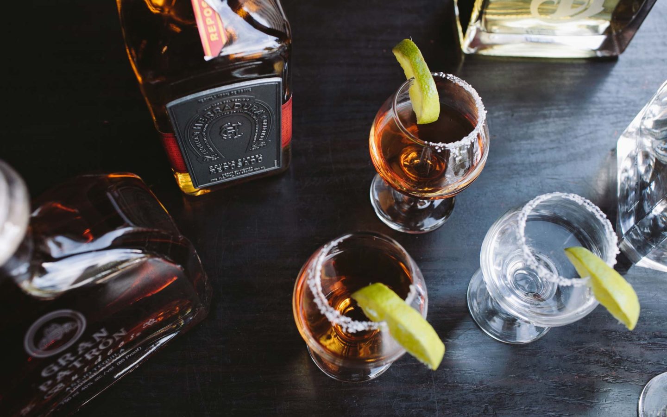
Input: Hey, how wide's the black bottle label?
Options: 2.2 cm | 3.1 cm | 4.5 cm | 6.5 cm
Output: 6.5 cm
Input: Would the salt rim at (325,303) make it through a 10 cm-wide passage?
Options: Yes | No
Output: Yes
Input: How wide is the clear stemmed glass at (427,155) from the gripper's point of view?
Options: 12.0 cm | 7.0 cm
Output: 7.0 cm
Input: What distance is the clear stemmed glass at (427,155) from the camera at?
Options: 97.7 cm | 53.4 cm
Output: 53.4 cm
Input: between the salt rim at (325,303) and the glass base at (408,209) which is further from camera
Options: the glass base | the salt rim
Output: the glass base
